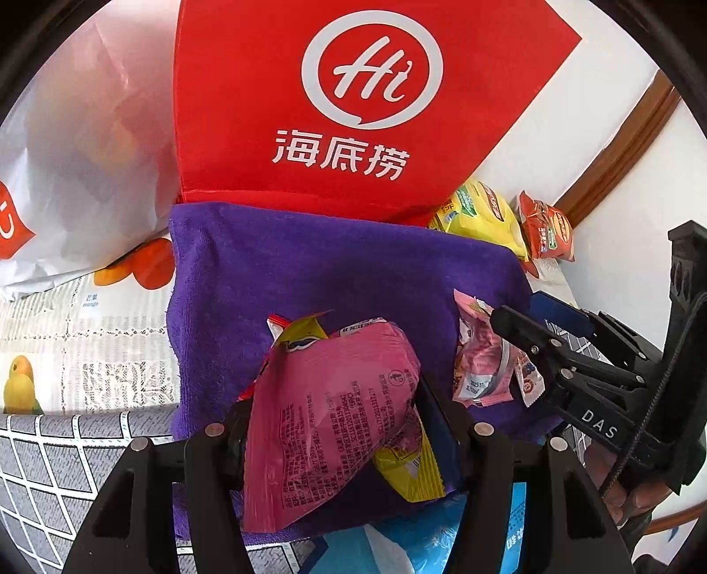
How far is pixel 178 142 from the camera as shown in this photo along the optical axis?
4.76 inches

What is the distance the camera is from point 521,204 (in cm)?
39.1

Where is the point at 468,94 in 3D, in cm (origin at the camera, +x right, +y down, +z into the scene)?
(7.8, -13.8, 12.4)

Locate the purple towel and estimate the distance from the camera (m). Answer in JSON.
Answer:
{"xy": [309, 274], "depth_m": 0.207}

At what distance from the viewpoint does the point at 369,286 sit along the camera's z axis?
0.731 ft

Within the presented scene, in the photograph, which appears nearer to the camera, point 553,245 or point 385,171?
point 385,171

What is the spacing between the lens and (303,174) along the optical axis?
17.4 cm

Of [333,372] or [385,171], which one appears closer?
[333,372]

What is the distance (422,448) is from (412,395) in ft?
0.09

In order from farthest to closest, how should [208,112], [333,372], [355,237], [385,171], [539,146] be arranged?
[539,146] → [355,237] → [385,171] → [208,112] → [333,372]

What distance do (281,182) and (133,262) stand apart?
13.9 centimetres

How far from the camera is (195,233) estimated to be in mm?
158

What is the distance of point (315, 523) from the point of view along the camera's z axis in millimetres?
106

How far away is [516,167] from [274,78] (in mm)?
418

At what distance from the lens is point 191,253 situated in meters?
0.15

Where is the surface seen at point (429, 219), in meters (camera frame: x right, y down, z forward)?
(0.078, -0.084, 0.244)

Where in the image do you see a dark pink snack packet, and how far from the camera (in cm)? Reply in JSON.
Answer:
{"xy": [327, 420], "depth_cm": 7.5}

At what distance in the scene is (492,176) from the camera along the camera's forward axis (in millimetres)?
359

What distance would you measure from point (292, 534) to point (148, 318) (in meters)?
0.17
